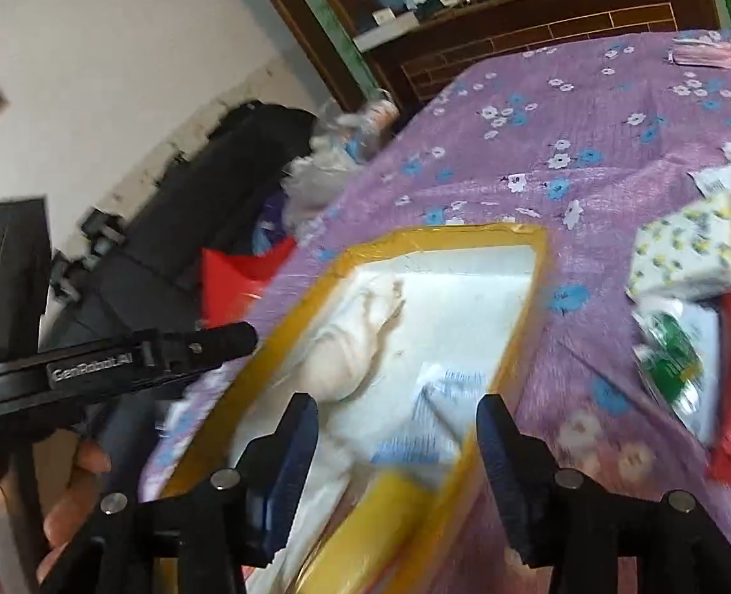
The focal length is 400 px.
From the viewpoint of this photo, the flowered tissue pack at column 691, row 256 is 15 centimetres away.
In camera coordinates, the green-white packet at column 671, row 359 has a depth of 14 centimetres.
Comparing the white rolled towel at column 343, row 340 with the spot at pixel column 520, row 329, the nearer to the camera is the spot at pixel column 520, row 329.
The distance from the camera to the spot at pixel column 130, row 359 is 14 centimetres.
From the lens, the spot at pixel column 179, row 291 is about 107 centimetres away.
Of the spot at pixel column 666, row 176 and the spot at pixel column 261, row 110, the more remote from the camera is the spot at pixel column 261, row 110.
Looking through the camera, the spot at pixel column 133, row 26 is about 109 centimetres away.
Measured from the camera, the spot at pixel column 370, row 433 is 24 centimetres away.
